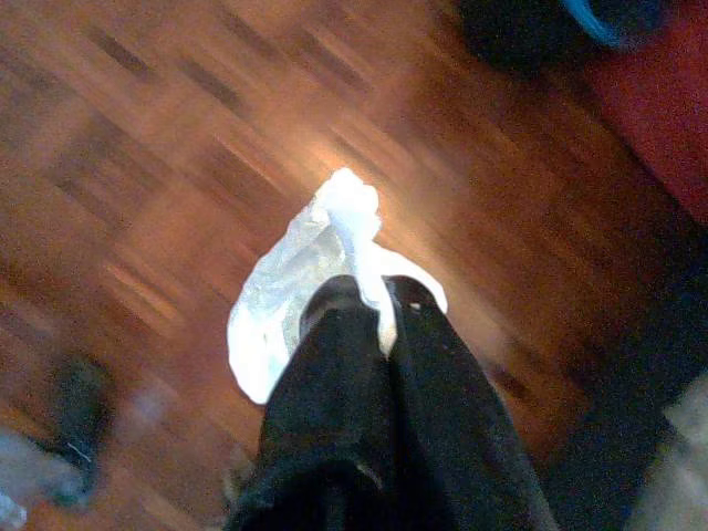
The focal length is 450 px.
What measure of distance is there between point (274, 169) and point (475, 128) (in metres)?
0.39

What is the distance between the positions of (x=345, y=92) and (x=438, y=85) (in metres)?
0.19

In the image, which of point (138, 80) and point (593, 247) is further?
point (593, 247)

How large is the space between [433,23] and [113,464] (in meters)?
0.92

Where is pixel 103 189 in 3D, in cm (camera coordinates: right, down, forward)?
(-38.1, -10.6, 67.7)

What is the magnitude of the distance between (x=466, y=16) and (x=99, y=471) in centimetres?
97.4

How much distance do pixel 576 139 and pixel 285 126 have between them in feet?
1.84

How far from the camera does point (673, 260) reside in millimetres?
865

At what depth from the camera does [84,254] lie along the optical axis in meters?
0.67

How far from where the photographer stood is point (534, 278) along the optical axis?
2.762 feet

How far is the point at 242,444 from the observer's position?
0.67 m

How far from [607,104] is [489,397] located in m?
0.95

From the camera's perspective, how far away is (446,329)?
0.07 m

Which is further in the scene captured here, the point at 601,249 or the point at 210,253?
the point at 601,249

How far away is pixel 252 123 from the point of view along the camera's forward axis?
72.1 centimetres

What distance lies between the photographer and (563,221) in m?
0.85

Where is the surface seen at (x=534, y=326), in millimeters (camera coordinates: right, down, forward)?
(336, 125, 838)

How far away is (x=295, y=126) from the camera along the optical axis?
0.74m

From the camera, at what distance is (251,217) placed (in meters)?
0.71

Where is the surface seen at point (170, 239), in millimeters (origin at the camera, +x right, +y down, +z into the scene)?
(-281, -31, 685)

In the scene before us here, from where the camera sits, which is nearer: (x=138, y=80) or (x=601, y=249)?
(x=138, y=80)
